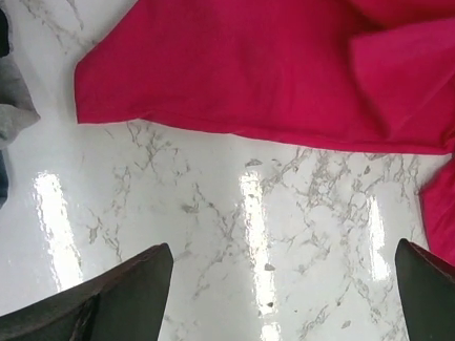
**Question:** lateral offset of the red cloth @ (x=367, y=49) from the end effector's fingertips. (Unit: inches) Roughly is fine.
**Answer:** Right: 3 inches.

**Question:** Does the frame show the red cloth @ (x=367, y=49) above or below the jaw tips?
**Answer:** Above.

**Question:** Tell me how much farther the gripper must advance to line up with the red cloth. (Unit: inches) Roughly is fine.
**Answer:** 9 inches.

